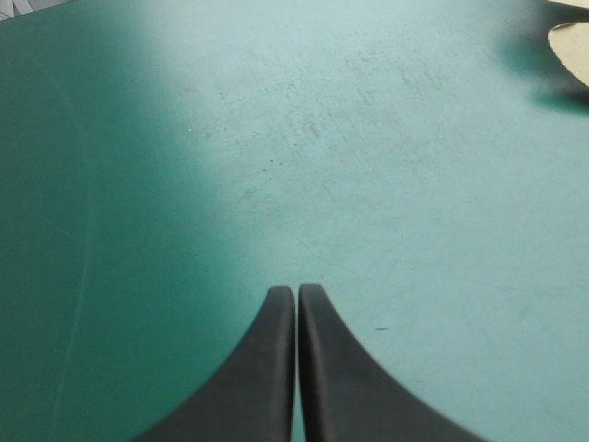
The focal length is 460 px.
> Find the real distance, not the image one, between the spot at 83,37 and the box lid at 575,39. [mm]
581
> depth from camera for the box lid at 575,39
[mm]
440
> Which is more close to camera, the spot at 83,37 or the spot at 47,150?
spot at 47,150
> What distance is the spot at 232,31 from the camera at? [mm]
579
> Which object has the greater depth, the spot at 438,18 or the spot at 485,343?
spot at 438,18
